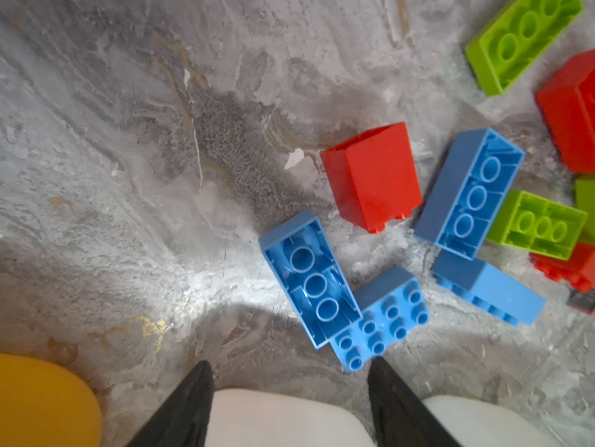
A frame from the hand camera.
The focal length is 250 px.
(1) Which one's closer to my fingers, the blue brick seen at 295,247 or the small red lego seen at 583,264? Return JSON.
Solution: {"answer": "blue brick"}
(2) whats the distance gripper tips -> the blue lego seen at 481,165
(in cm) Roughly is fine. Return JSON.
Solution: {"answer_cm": 14}
